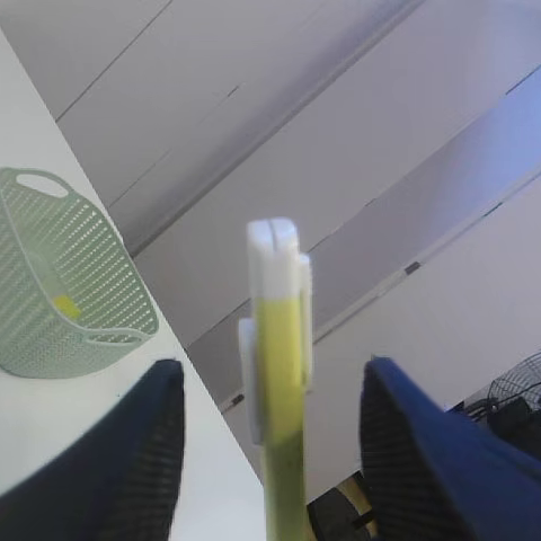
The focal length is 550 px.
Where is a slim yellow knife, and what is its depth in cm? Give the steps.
Location: (275, 338)
Edges: (244, 379), (310, 379)
Apparent span = 310 - 244 = 66 px
True span ≈ 1.3 cm
Depth = focal length * true span / apparent span = 550 * 1.3 / 66 = 10.8 cm
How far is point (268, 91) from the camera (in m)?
1.827
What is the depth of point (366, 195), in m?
1.930
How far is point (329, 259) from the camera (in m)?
1.897
